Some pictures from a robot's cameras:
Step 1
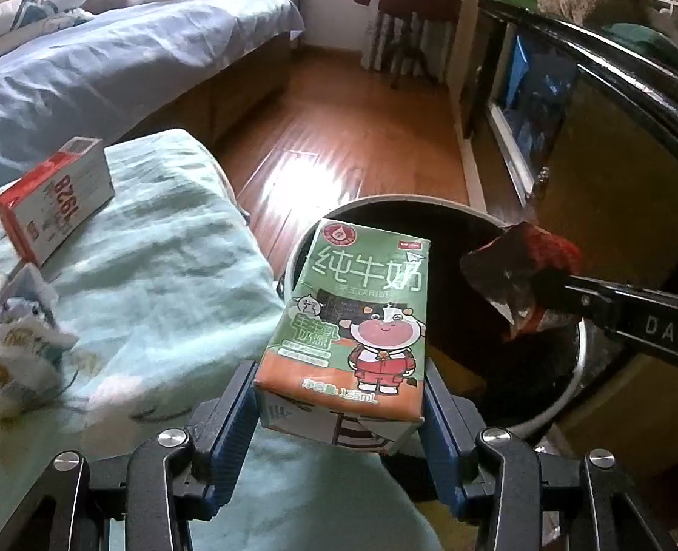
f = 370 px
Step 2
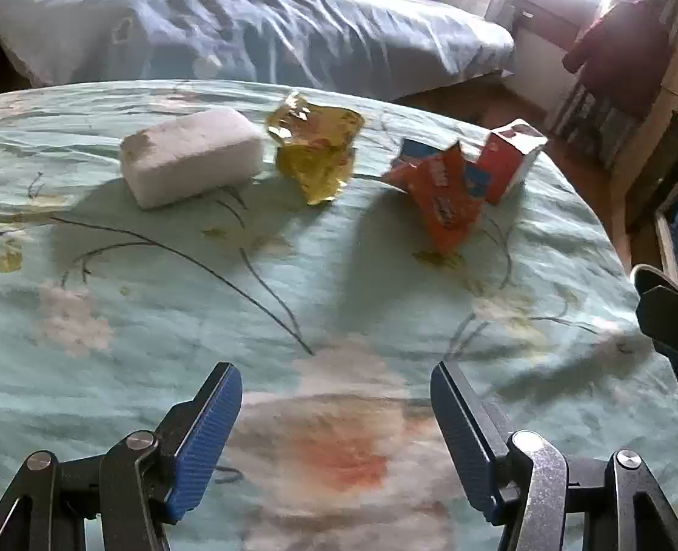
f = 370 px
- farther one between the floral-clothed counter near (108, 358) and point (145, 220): Point (145, 220).
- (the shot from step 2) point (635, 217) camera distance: 103cm.
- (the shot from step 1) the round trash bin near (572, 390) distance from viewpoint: 18cm.
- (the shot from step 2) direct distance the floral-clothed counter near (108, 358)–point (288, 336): 8cm.
